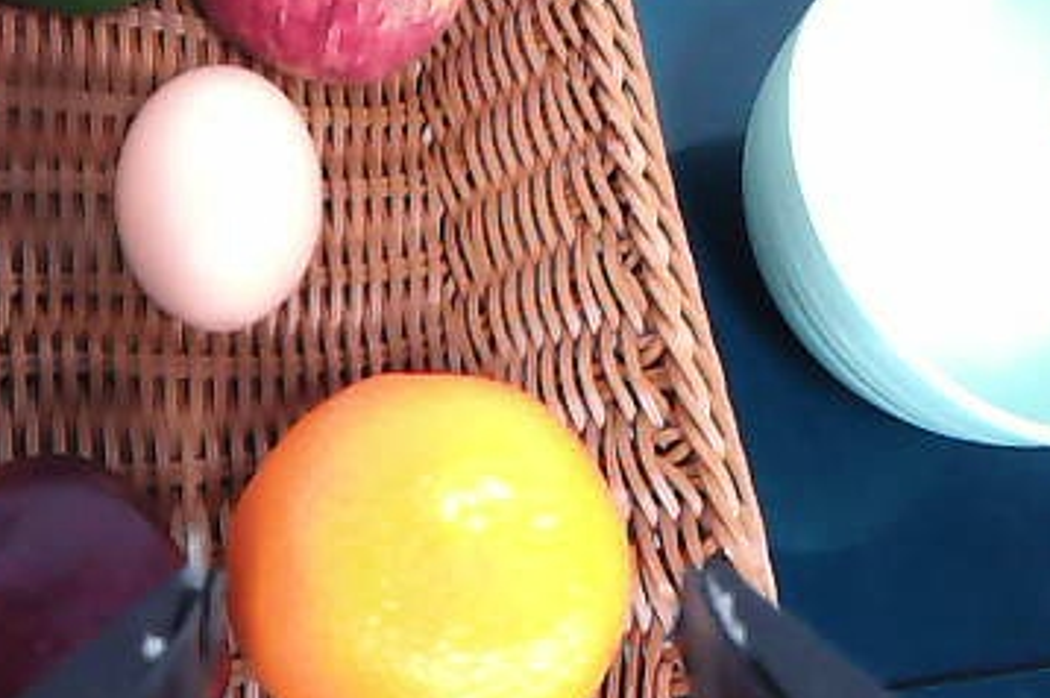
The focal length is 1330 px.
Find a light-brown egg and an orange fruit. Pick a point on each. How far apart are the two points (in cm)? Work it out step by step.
Light-brown egg: at (218, 197), depth ≈ 27.0 cm
Orange fruit: at (429, 579), depth ≈ 23.5 cm
Difference in the image plane ≈ 8.2 cm
Depth difference = 27.0 − 23.5 = 3.5 cm
Straight-line distance = √(difference in the image plane² + depth difference²) = √(8.2² + 3.5²) = 8.9 cm
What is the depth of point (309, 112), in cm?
33.4
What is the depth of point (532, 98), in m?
0.321
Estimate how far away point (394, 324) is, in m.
0.320
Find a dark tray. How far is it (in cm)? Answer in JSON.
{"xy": [957, 585], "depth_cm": 35.8}
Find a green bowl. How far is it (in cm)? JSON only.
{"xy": [986, 200], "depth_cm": 39.6}
